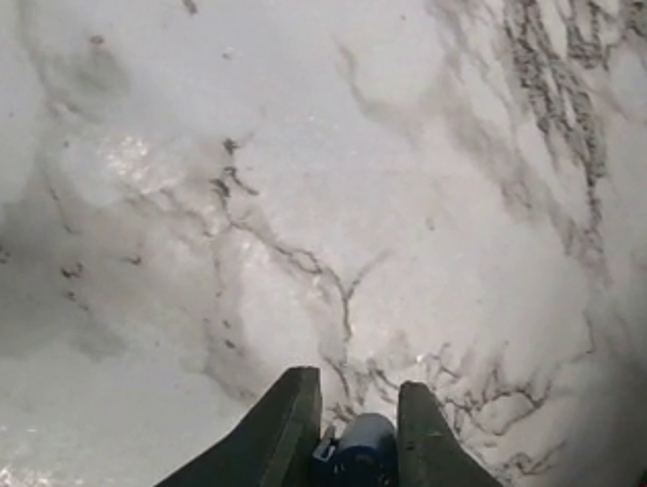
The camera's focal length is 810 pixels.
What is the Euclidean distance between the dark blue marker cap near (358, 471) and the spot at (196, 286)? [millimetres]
89 mm
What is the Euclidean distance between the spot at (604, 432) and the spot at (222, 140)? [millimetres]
190 mm
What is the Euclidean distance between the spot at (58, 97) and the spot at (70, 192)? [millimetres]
20 mm
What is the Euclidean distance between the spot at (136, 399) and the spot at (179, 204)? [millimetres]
48 mm
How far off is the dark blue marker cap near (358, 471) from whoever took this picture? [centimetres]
11.9 cm
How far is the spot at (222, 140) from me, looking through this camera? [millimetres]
194 mm
